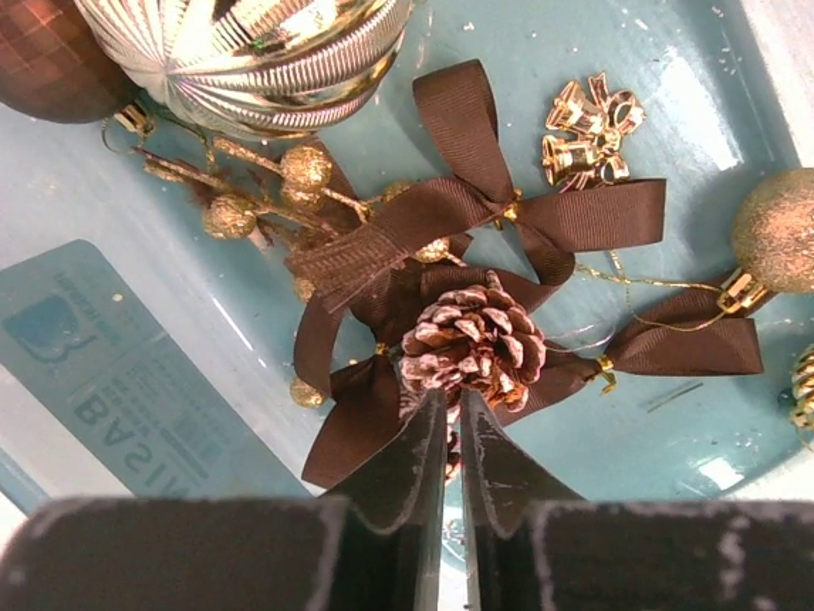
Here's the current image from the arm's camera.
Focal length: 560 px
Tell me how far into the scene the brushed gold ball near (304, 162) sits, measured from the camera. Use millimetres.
The range from the camera to the brushed gold ball near (304, 162) is 151 millimetres.
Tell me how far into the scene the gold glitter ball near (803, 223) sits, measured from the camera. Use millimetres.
The range from the camera to the gold glitter ball near (803, 223) is 158 millimetres.
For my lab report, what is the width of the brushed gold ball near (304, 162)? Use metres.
The physical width of the brushed gold ball near (304, 162) comes out to 0.014 metres.
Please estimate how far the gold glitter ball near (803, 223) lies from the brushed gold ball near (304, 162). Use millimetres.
The brushed gold ball near (304, 162) lies at a distance from the gold glitter ball near (803, 223) of about 142 millimetres.
